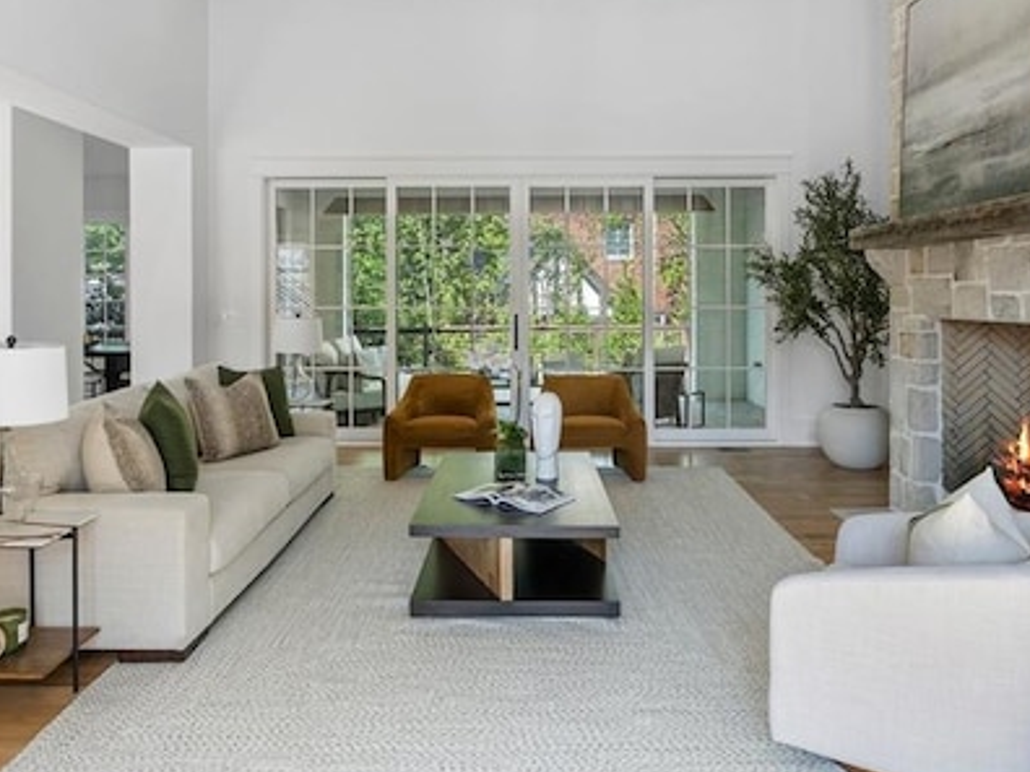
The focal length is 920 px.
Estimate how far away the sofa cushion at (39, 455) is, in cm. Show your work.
Edge pixels: (5, 454), (79, 454)
True size ≈ 27.7 cm
Size in the image = 79 − 5 = 74 px
Distance from the camera = focal length × true size ÷ size in the image = 920 × 27.7 ÷ 74 = 344.4 cm
